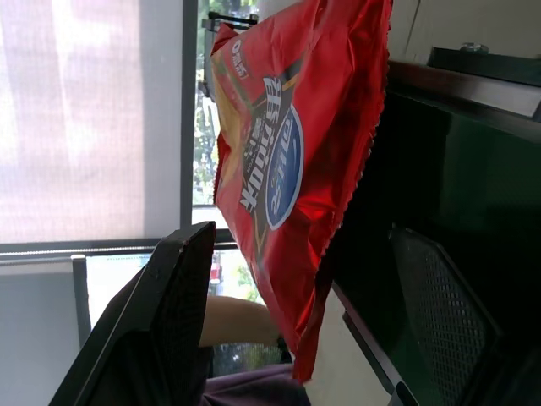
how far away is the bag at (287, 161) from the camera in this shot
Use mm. It's roughly 104 mm from the lens.
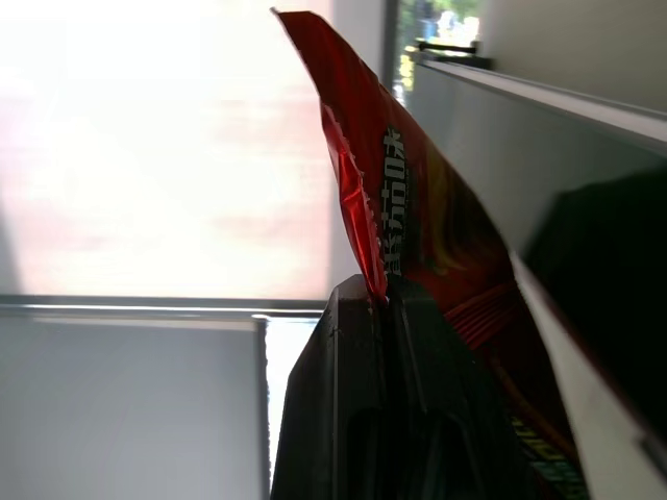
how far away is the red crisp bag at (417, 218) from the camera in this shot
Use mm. It's roughly 116 mm from the lens.
